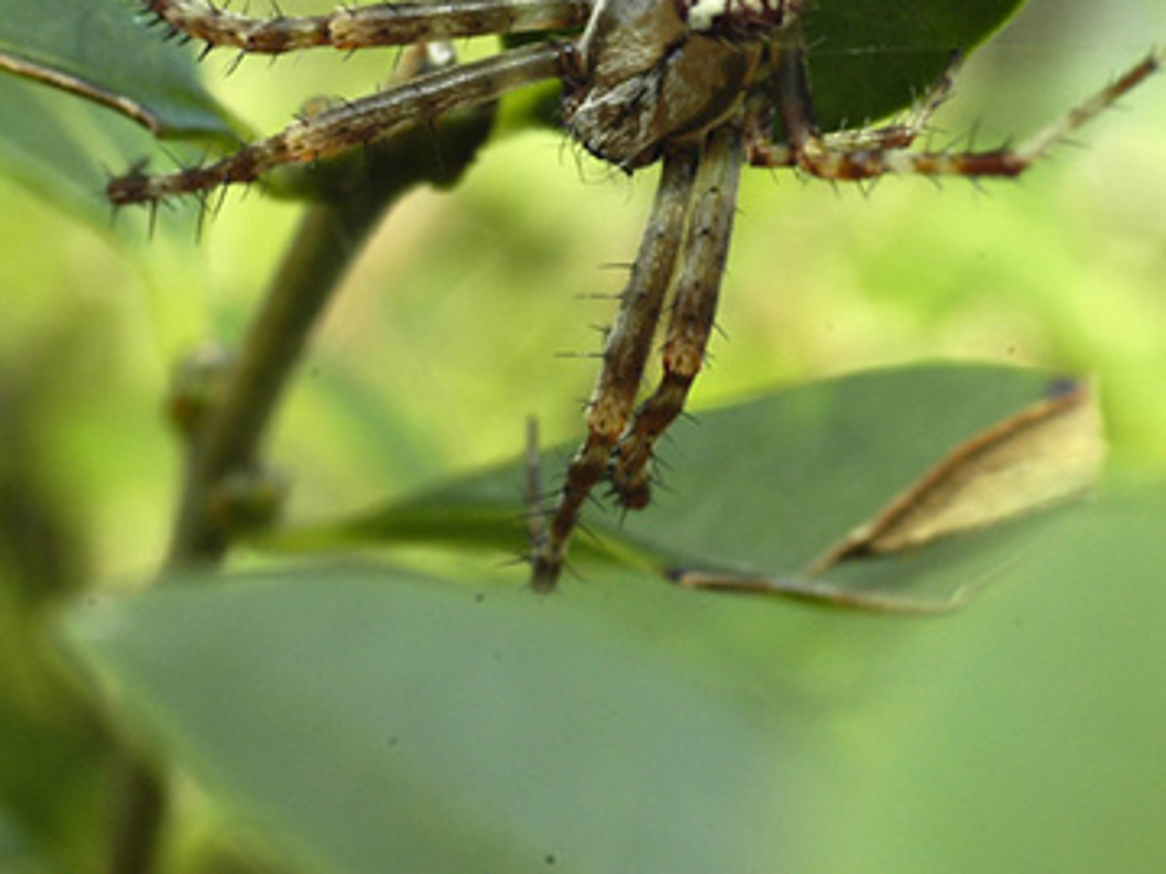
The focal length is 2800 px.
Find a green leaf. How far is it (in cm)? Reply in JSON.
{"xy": [800, 482], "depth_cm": 7.1}
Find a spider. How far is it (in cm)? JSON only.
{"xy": [625, 82], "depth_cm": 8.7}
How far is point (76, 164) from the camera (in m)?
0.081
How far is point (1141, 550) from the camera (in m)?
0.046
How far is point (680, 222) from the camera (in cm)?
9.7
